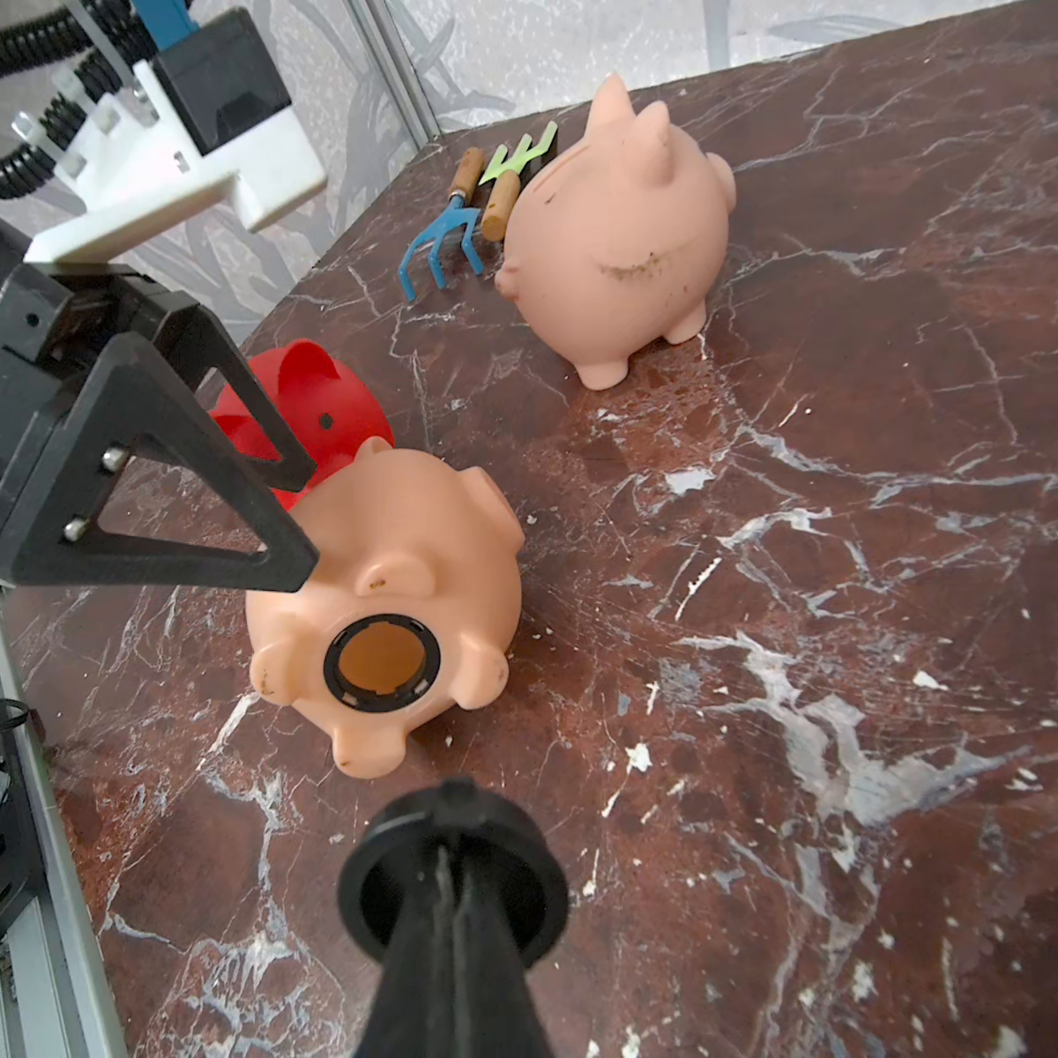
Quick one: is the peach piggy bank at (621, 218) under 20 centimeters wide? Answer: Yes
